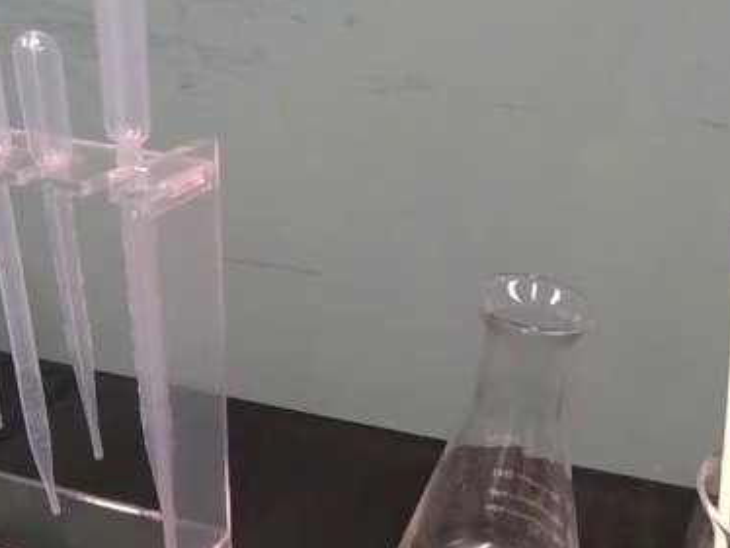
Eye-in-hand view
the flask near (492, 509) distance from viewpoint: 27.2 centimeters.
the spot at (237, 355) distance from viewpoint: 78.5 centimeters.
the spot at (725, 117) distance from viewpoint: 56.8 centimeters.
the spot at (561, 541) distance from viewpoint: 28.3 centimeters.
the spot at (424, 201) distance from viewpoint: 66.6 centimeters.
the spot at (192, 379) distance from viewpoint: 28.9 centimeters.
